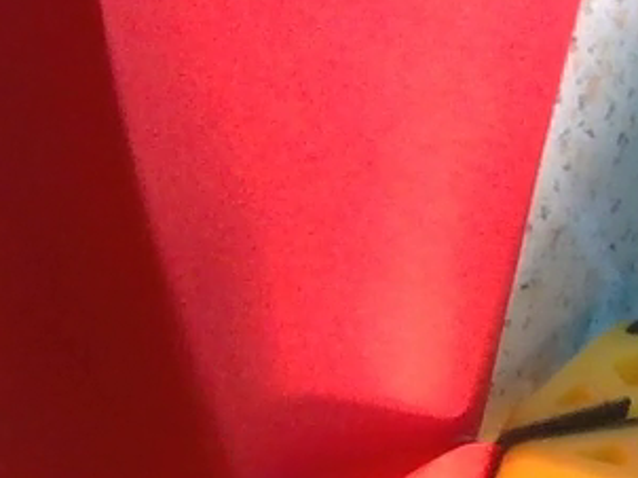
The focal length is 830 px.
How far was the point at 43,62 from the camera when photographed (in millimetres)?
66

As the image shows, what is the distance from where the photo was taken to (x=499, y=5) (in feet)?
0.37

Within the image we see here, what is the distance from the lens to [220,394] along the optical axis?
8.7cm

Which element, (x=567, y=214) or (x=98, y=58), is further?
(x=567, y=214)

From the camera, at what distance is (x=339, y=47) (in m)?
0.09

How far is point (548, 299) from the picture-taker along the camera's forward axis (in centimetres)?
14.3

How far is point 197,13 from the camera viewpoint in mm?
76

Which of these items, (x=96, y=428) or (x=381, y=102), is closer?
(x=96, y=428)

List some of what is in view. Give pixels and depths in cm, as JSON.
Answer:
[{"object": "sheet", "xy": [275, 146], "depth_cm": 8.7}]

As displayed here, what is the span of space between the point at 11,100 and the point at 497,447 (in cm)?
9.3

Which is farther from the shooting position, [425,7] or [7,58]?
[425,7]

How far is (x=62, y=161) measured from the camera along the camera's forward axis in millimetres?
68

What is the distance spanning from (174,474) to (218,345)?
0.01 m

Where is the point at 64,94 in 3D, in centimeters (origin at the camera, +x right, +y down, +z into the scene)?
(-2.0, -1.1, 6.8)

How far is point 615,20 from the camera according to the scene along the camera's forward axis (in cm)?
13.8

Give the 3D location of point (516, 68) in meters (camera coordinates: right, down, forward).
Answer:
(0.027, -0.023, 0.118)

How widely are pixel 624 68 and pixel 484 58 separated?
4.6 centimetres
